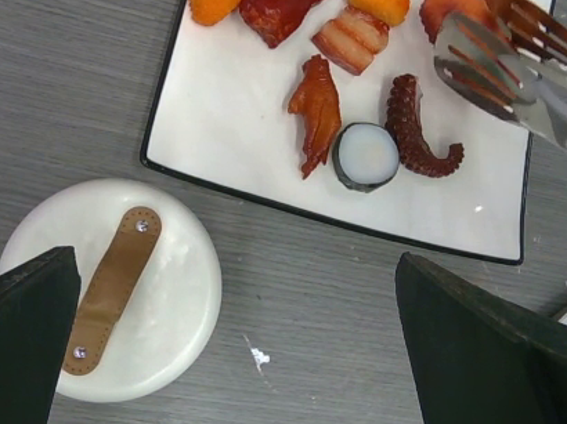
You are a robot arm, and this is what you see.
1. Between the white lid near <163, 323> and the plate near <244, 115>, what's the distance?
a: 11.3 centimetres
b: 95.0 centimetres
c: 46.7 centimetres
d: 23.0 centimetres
a: 11.3 centimetres
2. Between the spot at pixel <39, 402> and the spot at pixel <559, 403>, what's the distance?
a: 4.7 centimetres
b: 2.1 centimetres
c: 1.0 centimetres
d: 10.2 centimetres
d: 10.2 centimetres
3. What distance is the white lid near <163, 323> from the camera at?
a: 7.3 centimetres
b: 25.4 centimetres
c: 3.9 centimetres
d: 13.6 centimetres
b: 25.4 centimetres
